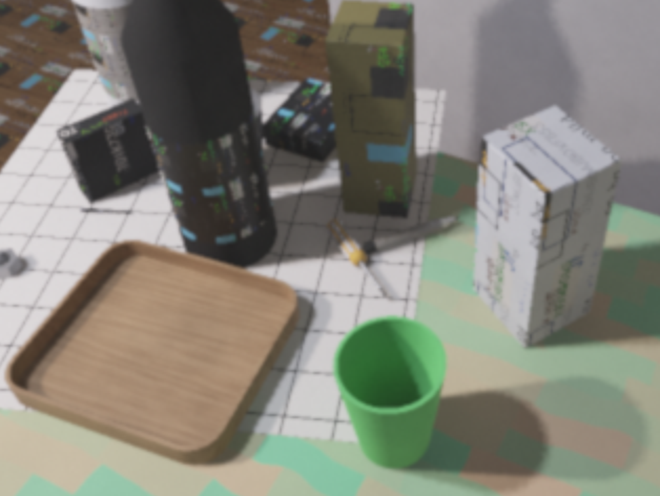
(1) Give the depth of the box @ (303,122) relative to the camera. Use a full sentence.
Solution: In this image, the depth of the box @ (303,122) is roughly 0.849m.
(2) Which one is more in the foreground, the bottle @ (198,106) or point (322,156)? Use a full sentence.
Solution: Of the bottle @ (198,106) and point (322,156), the lower depth value goes to the bottle @ (198,106).
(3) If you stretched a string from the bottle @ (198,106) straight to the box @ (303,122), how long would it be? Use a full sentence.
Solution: The direct distance between the bottle @ (198,106) and the box @ (303,122) works out to 0.245m.
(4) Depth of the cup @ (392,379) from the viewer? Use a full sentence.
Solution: As far as I can tell, the cup @ (392,379) is 0.625m from the camera.
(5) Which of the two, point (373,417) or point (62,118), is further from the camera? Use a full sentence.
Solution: Of point (373,417) and point (62,118), the one sitting further away is point (62,118).
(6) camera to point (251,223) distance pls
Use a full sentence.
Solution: In camera coordinates, point (251,223) has a depth of 0.725m.
